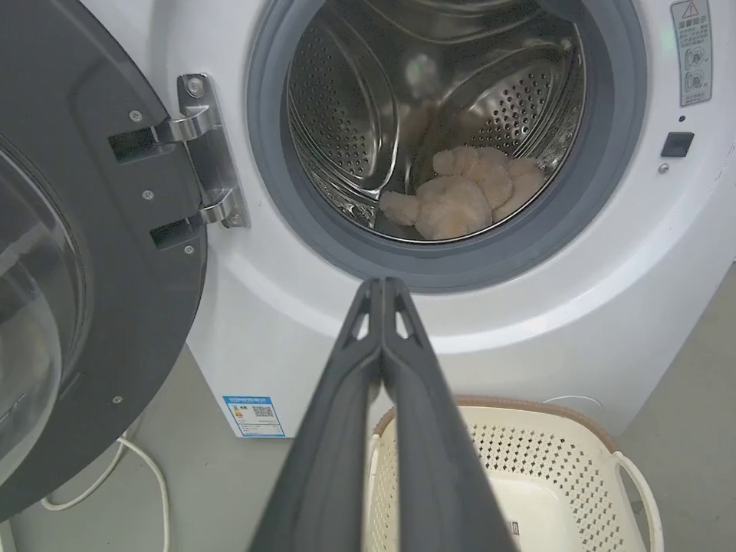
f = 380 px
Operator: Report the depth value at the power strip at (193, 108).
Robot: There isn't a power strip in this view.
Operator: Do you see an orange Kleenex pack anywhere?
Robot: no
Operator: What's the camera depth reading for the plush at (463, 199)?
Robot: 59.5 centimetres
